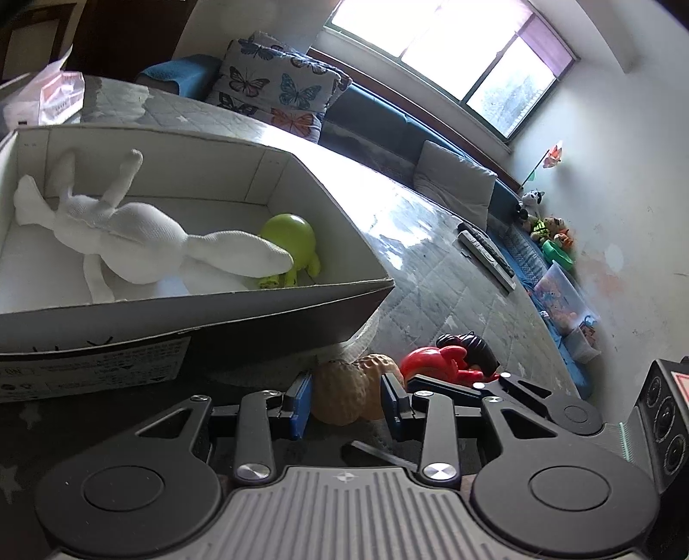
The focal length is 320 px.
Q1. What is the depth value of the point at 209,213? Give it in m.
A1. 0.274

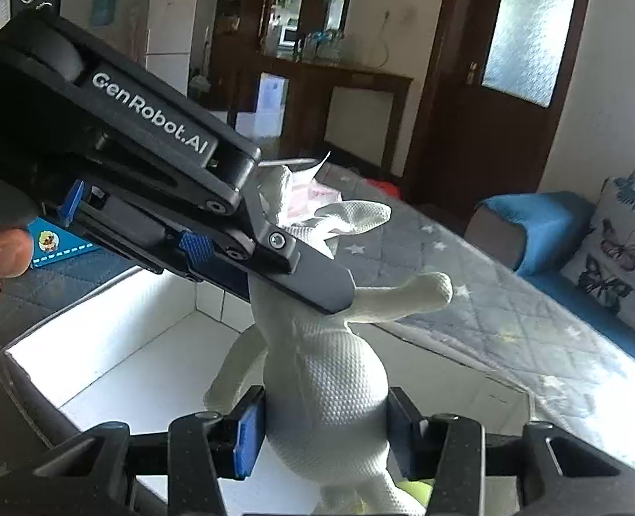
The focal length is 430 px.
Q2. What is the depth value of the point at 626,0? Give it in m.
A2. 1.265

